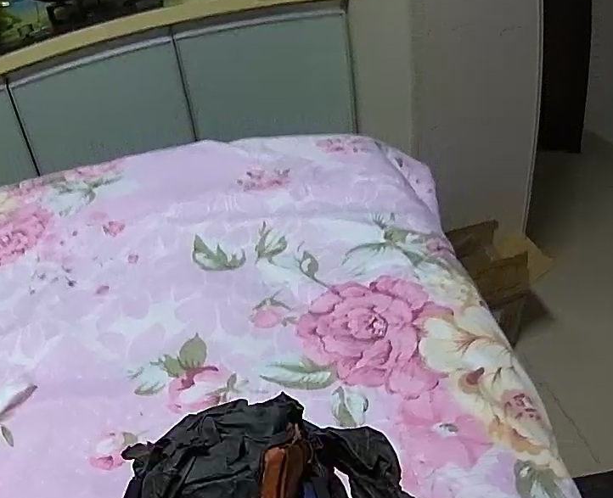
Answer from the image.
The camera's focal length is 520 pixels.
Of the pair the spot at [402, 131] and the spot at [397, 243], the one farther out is the spot at [402, 131].
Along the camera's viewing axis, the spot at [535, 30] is 933 millimeters out.
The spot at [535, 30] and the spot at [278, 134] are 625 millimeters apart.
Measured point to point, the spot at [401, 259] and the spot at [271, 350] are 102 millimeters apart.
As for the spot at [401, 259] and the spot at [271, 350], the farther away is the spot at [401, 259].
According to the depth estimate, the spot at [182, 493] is 96 millimeters from the camera.
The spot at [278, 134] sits 1202 millimeters from the camera.
